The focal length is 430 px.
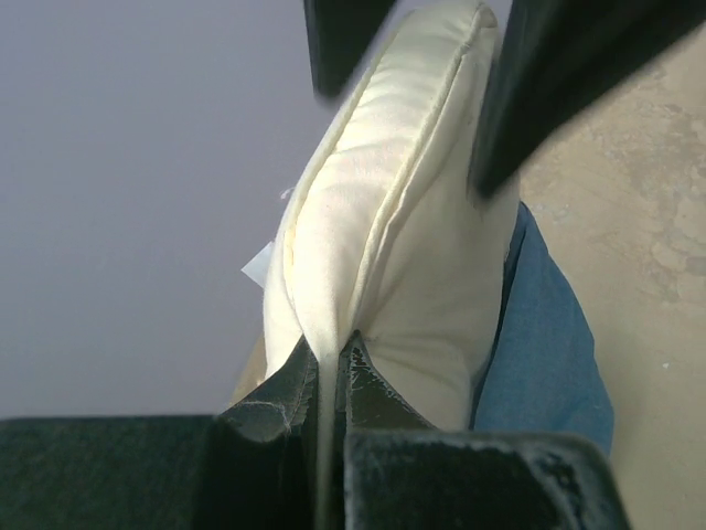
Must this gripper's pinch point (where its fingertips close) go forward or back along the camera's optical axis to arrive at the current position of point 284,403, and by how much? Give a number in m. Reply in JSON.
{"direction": "back", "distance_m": 0.063}

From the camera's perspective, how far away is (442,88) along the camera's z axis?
0.153m

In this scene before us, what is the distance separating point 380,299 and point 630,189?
0.563 meters

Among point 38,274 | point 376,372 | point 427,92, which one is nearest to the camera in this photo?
point 376,372

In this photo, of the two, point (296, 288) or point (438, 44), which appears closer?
point (296, 288)

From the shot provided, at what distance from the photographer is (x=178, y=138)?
24.81 inches

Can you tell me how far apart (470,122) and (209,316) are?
0.645m

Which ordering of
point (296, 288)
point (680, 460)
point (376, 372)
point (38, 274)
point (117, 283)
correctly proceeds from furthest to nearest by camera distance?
point (117, 283) → point (38, 274) → point (680, 460) → point (296, 288) → point (376, 372)

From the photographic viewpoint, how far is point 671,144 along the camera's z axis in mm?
558

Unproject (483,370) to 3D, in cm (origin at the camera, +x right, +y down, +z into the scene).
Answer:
(5.8, 4.7, 19.8)

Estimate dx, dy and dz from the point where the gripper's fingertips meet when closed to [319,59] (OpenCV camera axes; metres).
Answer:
(-0.008, -0.112, 0.029)

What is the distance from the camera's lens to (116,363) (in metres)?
0.608

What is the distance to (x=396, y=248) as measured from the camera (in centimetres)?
13.8

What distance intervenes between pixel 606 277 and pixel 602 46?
1.584 feet

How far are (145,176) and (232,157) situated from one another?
15.0 cm

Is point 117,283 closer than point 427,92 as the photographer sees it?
No

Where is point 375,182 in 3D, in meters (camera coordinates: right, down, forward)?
(0.006, -0.028, 0.140)

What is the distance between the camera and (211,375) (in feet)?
2.411

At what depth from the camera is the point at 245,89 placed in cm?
70.7

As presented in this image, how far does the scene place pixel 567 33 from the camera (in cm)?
10.6

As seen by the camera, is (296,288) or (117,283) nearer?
(296,288)

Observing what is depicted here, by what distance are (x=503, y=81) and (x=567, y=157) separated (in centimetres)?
59.2

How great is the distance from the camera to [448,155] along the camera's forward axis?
14.9 cm

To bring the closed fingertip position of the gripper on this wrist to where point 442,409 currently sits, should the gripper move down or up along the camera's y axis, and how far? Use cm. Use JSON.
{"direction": "down", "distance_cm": 2.8}

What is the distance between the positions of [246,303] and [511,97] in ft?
2.331

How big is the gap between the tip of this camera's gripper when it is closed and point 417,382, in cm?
3.3

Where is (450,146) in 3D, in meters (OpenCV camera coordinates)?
(0.032, -0.043, 0.149)
